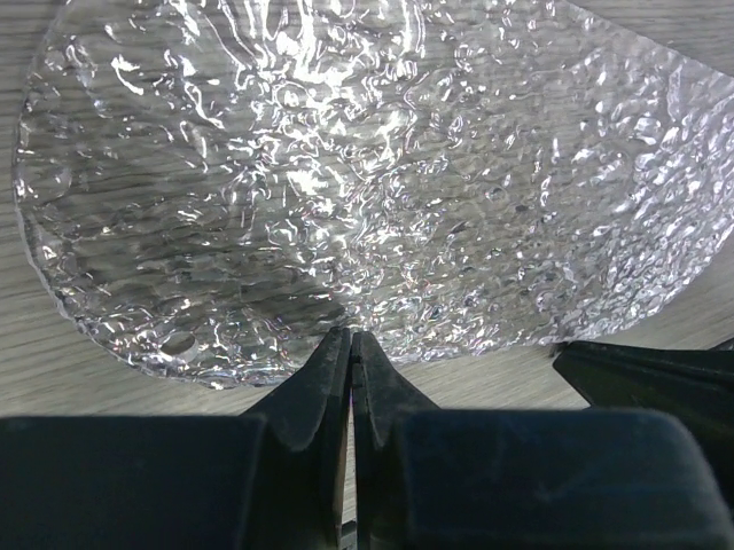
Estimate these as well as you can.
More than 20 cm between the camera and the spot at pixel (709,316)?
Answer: Yes.
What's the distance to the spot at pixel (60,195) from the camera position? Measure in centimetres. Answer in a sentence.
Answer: In camera coordinates, the spot at pixel (60,195) has a depth of 9.5 cm.
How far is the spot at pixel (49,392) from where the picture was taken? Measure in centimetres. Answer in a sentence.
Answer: The range from the camera to the spot at pixel (49,392) is 11.5 cm.
